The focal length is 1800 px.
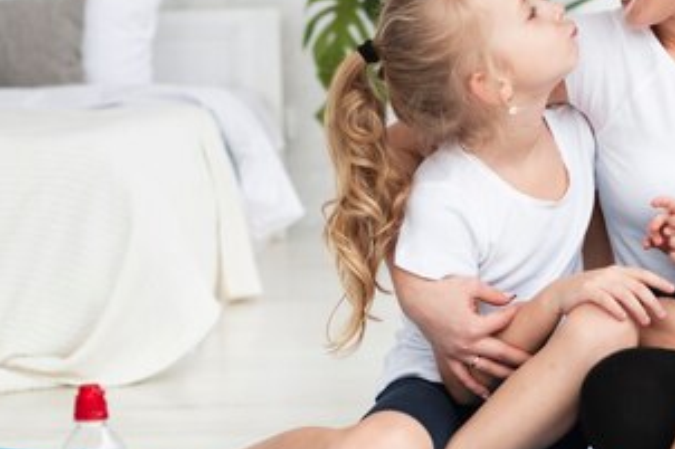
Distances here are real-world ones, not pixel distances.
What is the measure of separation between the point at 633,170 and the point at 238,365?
134 centimetres

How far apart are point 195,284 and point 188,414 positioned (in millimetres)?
580

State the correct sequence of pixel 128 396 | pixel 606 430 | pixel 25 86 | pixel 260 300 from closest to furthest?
pixel 606 430, pixel 128 396, pixel 260 300, pixel 25 86

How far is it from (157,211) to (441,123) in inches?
54.1

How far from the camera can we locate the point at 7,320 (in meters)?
3.09

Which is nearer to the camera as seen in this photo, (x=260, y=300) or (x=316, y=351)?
(x=316, y=351)

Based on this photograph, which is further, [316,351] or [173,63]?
[173,63]

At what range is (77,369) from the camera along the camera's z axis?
121 inches

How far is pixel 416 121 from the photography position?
6.59 feet

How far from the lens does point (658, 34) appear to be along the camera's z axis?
6.87 feet

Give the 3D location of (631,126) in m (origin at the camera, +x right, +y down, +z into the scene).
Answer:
(0.34, -0.11, 2.05)

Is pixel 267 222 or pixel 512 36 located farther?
pixel 267 222

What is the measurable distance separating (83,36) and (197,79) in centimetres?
47

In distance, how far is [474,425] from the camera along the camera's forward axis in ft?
6.27

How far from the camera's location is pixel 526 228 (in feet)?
6.47

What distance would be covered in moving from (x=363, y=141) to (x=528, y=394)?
1.12ft

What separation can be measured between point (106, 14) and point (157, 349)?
2.12 meters

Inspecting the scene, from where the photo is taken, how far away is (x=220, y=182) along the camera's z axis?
3.96 m

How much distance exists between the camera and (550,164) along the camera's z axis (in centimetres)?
202

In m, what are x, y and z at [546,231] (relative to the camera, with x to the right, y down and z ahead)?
(0.23, 0.01, 1.99)

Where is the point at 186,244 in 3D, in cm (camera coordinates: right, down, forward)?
(-29, 4, 346)

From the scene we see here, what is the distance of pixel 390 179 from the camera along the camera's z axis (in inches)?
79.5

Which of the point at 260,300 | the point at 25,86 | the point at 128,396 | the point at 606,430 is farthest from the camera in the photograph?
the point at 25,86
